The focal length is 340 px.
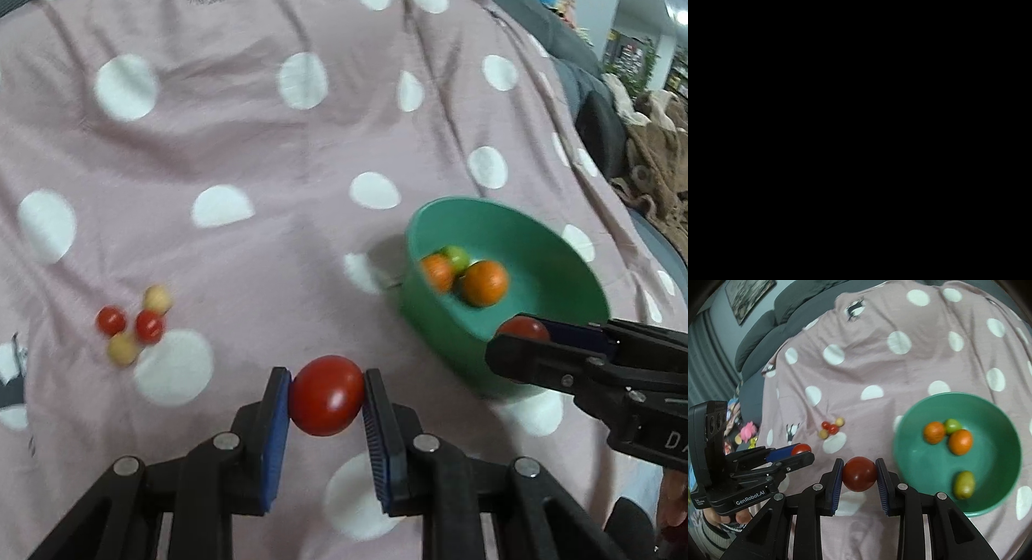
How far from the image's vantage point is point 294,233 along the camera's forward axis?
32.8 cm

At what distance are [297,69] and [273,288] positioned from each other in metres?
0.25

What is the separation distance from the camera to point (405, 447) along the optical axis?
0.08m

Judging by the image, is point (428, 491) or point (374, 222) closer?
point (428, 491)

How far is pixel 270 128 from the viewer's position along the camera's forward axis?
352 mm

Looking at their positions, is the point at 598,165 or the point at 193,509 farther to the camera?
the point at 598,165

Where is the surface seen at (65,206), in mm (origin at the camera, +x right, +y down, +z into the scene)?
(-263, -74, 232)

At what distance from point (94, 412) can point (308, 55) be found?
41.7 centimetres

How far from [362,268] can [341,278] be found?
0.066 feet

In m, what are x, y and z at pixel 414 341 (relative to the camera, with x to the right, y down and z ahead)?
(0.054, 0.045, 0.244)

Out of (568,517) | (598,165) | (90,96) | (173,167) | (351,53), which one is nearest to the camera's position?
(568,517)

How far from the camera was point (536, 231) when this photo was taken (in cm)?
32.0

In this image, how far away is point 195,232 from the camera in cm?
31.4

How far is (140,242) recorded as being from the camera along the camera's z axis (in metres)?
0.28

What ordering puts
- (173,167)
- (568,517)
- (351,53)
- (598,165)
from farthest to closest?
(598,165) → (351,53) → (173,167) → (568,517)

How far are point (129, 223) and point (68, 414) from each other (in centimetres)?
19.3

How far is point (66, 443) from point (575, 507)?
272mm

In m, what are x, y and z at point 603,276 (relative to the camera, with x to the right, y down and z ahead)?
(0.405, -0.011, 0.409)

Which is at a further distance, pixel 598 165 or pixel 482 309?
pixel 598 165

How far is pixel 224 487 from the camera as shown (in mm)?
63

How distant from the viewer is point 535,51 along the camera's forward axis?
20.78 inches

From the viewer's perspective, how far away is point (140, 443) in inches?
7.42

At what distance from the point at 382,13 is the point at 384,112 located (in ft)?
0.50
